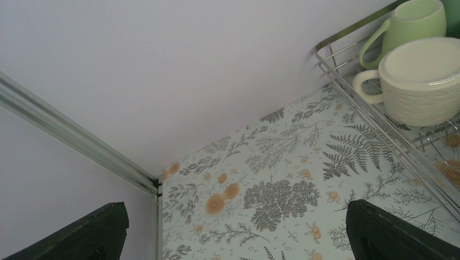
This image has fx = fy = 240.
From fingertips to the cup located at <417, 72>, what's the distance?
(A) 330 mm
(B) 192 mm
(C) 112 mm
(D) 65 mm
A
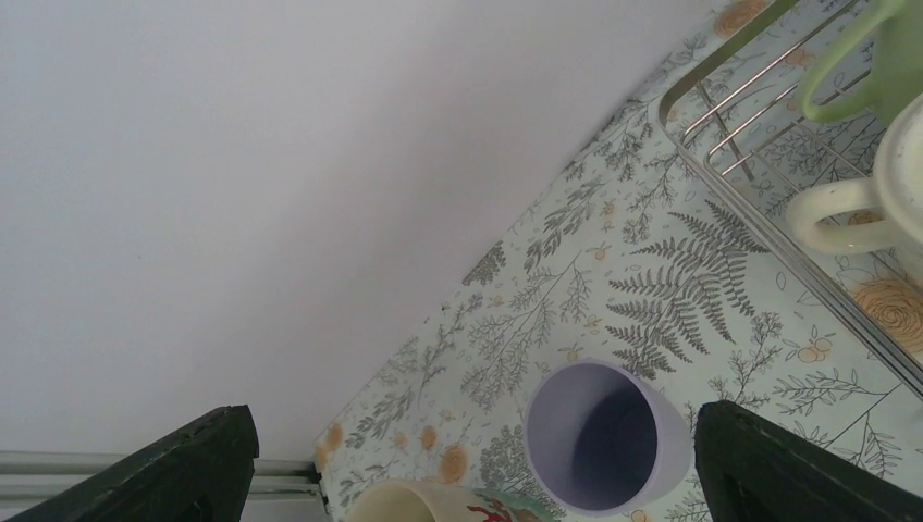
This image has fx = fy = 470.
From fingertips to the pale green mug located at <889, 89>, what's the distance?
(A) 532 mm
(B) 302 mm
B
